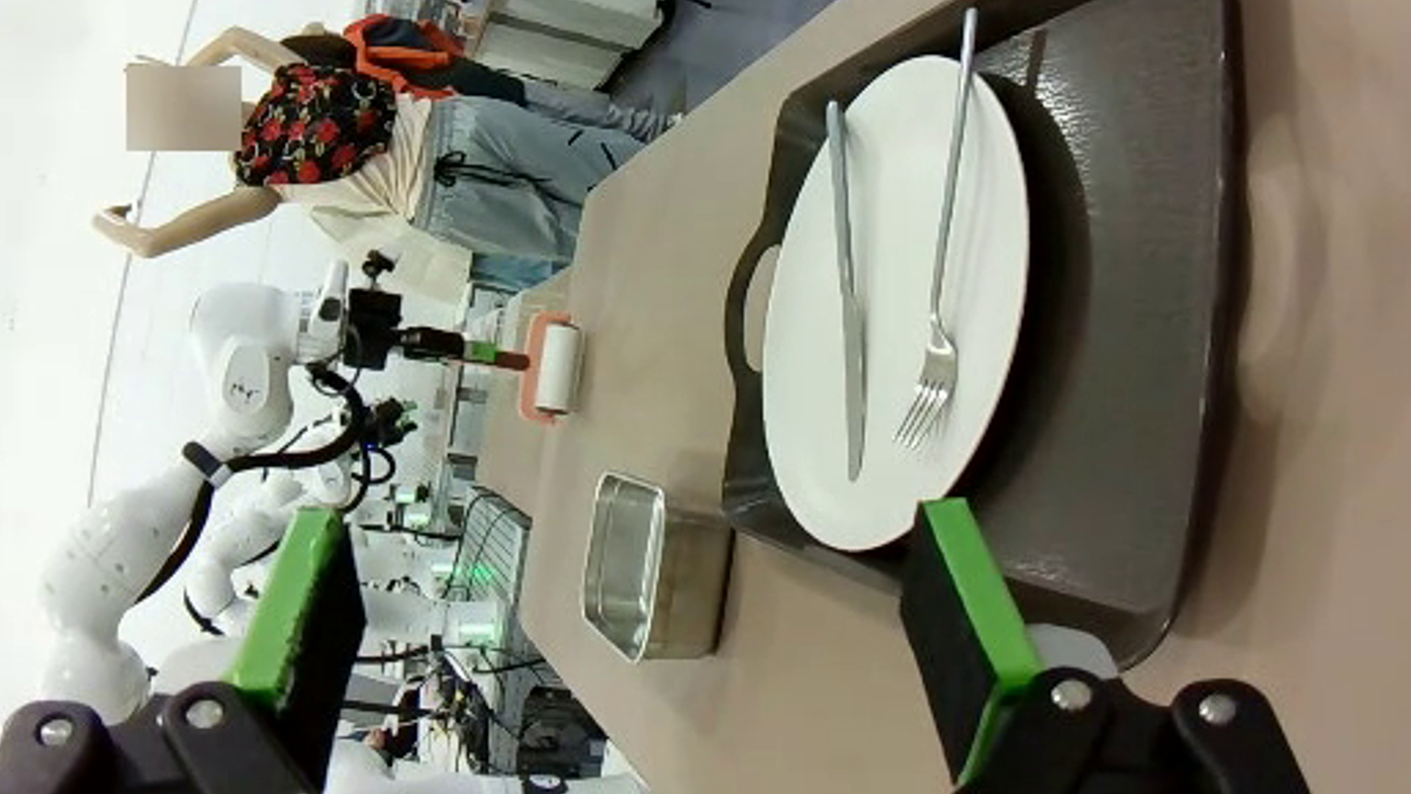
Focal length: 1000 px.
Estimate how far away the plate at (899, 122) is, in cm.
50.6
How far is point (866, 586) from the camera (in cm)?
50.0
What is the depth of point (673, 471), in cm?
81.9
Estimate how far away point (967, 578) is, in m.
0.126
